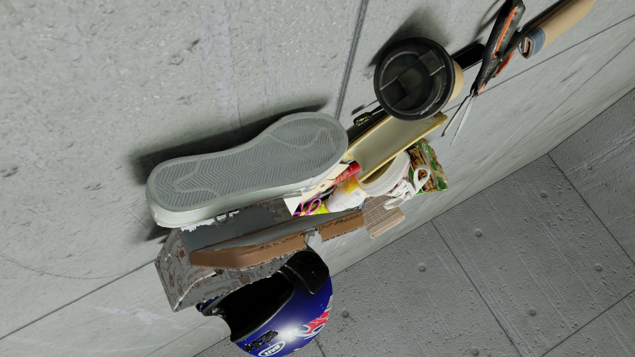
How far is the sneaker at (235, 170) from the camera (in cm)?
51.8
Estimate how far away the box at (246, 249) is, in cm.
58.3
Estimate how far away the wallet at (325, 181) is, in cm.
77.2
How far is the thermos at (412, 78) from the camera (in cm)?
54.9
